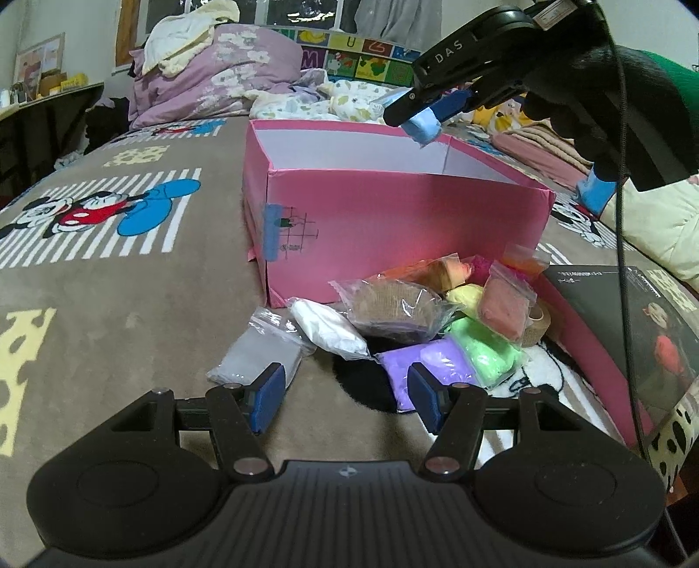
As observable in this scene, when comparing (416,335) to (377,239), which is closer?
(416,335)

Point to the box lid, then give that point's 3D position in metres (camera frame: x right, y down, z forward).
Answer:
(586, 345), at (0.209, 0.048, 0.228)

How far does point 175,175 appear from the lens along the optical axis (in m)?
0.46

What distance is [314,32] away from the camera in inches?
49.43

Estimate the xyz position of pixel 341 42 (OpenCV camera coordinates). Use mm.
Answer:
(-27, -1274, 1325)

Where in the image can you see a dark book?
(634, 315)

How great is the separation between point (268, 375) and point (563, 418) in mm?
109

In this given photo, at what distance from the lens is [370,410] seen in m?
0.18

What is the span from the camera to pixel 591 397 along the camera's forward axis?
20.6 centimetres

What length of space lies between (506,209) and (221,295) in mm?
249

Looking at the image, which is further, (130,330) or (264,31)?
(264,31)

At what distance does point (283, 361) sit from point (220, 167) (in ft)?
1.46

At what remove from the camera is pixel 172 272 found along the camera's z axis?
0.843 ft

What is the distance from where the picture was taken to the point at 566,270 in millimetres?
299

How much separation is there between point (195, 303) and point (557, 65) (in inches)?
11.56

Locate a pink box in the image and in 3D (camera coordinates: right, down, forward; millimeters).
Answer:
[393, 227], at (33, -45, 230)

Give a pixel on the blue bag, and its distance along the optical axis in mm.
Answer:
(422, 129), 227 mm

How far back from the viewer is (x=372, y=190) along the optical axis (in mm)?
207

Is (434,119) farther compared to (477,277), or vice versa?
(477,277)

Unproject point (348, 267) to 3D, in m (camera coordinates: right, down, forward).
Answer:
(0.001, -0.017, 0.239)

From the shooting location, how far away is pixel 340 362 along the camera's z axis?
0.21 meters
